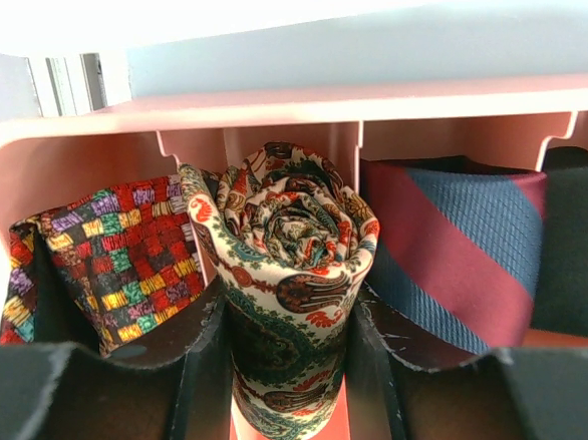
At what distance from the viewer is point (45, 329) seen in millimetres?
130

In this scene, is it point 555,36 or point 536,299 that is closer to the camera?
point 536,299

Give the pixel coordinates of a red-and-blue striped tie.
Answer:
(455, 247)

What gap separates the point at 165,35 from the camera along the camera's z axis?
0.266 ft

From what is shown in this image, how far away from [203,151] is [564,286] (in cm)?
14.4

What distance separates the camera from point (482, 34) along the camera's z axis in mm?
168

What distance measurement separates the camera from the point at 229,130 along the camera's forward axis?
18.5 centimetres

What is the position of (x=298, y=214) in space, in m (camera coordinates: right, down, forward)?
(0.001, -0.001, 0.118)

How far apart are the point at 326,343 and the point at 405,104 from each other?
6.7 cm

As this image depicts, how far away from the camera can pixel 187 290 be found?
15.1 centimetres

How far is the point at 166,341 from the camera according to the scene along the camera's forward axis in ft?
0.261

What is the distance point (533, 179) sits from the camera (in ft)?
0.374

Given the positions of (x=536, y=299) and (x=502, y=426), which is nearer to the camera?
(x=502, y=426)

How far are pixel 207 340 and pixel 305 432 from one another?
0.065 metres

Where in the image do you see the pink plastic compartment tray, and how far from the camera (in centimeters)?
(445, 101), 10.5 centimeters

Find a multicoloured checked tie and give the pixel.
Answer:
(123, 242)

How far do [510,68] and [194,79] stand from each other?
142mm

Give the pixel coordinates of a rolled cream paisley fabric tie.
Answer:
(292, 237)

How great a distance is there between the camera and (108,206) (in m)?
0.138

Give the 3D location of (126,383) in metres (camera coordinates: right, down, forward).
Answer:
(-0.014, 0.013, 0.032)

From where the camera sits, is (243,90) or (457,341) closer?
(457,341)
